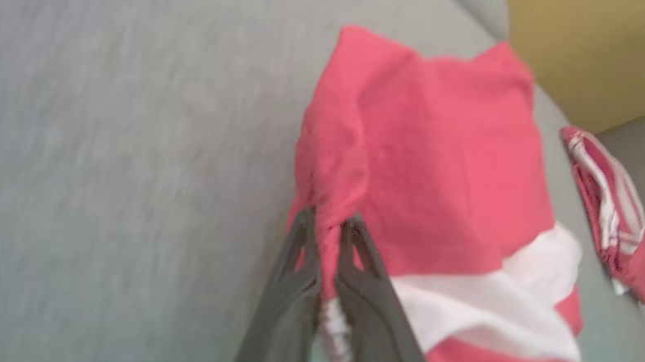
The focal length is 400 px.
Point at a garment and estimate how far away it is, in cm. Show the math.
Location: (609, 195)
Endpoints: (590, 221), (642, 205)
Size in the image = √((642 - 590)² + (221 - 205)²) = 54 px
True size ≈ 5.5 cm
Distance = focal length × true size / size in the image = 400 × 5.5 / 54 = 40.7 cm
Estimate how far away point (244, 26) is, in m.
0.153
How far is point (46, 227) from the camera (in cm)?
9.0
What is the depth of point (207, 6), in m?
0.143
